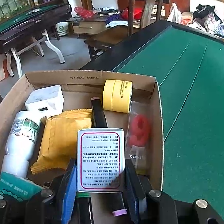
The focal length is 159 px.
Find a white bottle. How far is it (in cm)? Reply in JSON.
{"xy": [21, 140], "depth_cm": 15.4}
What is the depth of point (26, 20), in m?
1.09
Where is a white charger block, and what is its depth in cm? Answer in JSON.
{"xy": [45, 100], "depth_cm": 18.5}
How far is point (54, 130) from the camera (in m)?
0.16
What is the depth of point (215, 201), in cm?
12.3
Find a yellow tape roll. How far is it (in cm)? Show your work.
Location: (117, 95)
Opposite edges: (114, 111), (119, 80)
Apparent span = sqrt((119 - 114)^2 + (111 - 80)^2) = 31 px
Actual span ≈ 3.8 cm
Depth = focal length * actual span / apparent span = 159 * 3.8 / 31 = 19.5 cm
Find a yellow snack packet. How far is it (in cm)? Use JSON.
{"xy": [64, 140], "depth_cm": 15.1}
